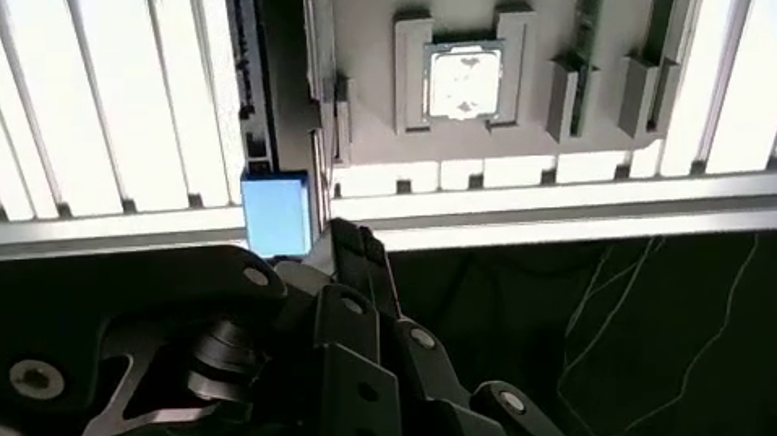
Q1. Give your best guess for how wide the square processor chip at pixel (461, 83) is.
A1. About 3.5 cm, judging by the image.

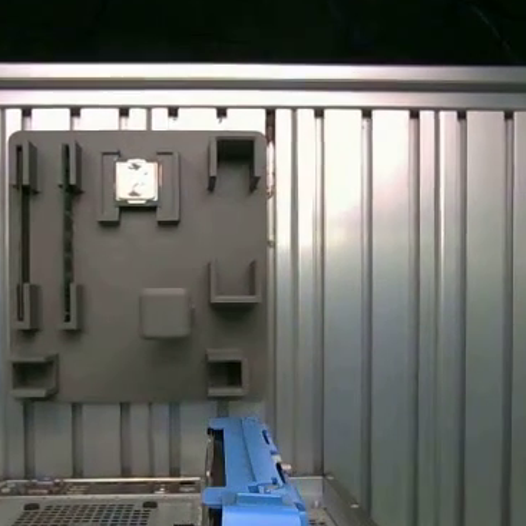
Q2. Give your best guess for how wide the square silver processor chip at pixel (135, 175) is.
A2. About 3.3 cm, judging by the image.

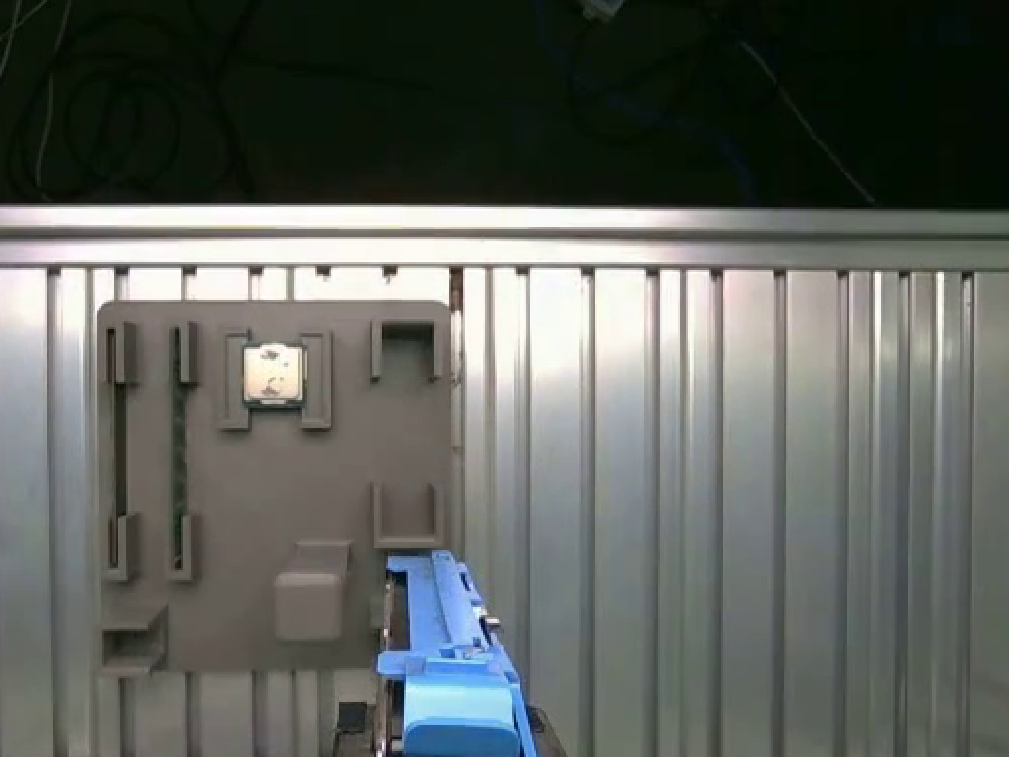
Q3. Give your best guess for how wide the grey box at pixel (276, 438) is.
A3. About 20.2 cm, judging by the image.

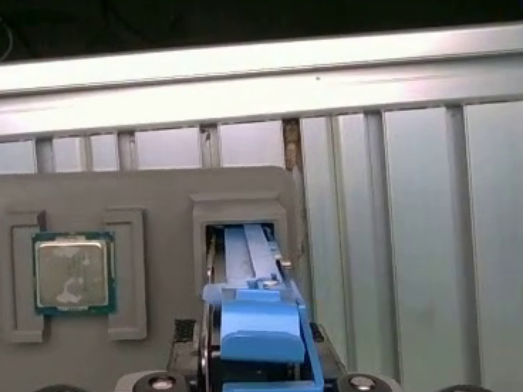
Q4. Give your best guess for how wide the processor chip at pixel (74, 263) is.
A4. About 3.5 cm, judging by the image.

